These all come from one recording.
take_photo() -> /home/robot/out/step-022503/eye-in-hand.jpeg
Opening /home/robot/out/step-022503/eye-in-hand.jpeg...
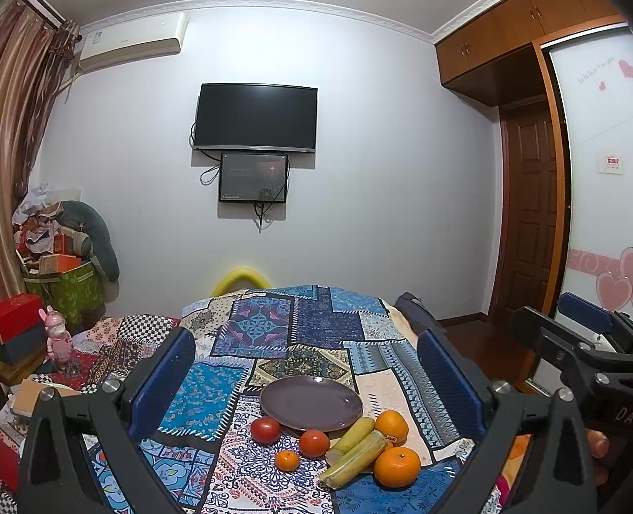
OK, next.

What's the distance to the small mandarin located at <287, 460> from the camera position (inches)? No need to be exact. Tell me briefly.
11 inches or so.
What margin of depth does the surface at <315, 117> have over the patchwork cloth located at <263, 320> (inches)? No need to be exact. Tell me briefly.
28 inches.
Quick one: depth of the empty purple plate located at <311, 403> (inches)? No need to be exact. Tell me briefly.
About 18 inches.
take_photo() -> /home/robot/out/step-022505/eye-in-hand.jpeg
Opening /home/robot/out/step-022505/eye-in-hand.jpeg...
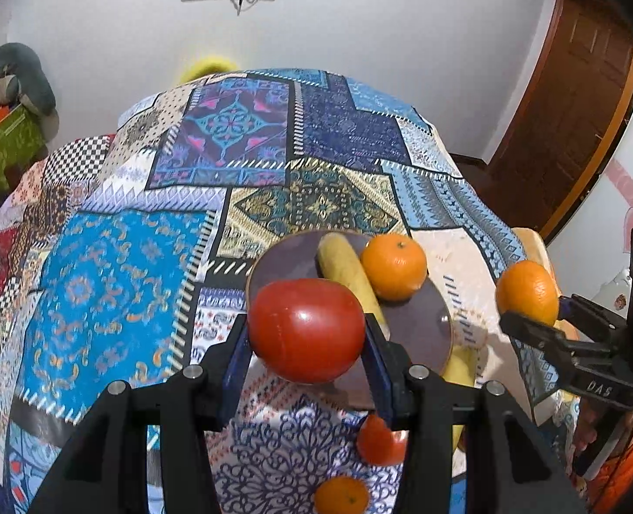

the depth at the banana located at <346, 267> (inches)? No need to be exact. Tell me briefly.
Looks like 9 inches.
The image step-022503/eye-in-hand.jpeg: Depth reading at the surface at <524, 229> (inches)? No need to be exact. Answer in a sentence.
It's roughly 67 inches from the lens.
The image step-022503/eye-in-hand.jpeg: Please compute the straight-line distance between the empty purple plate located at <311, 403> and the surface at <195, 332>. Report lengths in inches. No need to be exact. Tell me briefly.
~18 inches
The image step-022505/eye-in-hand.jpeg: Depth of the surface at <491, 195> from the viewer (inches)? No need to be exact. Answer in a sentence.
Its depth is about 69 inches.
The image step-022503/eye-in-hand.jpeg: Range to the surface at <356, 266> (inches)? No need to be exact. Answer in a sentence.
That's 70 inches.
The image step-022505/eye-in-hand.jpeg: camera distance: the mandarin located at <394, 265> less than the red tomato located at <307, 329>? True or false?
false
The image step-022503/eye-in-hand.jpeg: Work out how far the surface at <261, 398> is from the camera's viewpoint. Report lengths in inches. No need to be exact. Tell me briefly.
Somewhere near 17 inches.
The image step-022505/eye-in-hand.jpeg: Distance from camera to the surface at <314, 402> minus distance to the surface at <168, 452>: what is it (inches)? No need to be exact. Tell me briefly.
5 inches, approximately.
